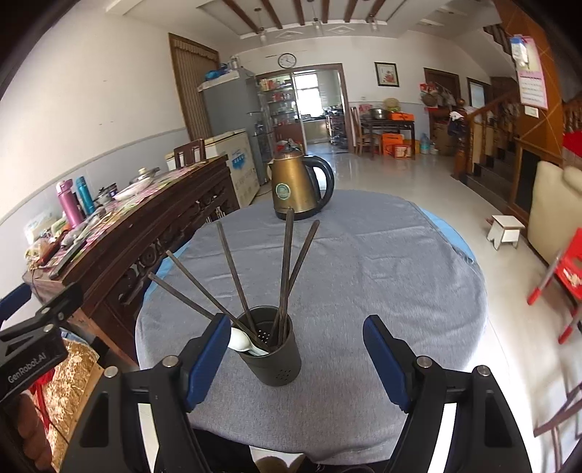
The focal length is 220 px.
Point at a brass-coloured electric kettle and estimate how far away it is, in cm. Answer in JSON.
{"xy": [294, 181], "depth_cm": 64.1}
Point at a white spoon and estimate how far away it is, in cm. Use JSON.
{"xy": [239, 342], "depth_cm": 24.1}
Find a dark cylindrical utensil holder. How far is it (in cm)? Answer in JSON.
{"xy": [277, 368], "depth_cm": 25.8}
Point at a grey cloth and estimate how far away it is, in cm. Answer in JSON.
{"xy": [377, 257], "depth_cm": 49.0}
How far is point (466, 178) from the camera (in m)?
2.173
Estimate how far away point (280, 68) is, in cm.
333.4
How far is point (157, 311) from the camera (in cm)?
44.7
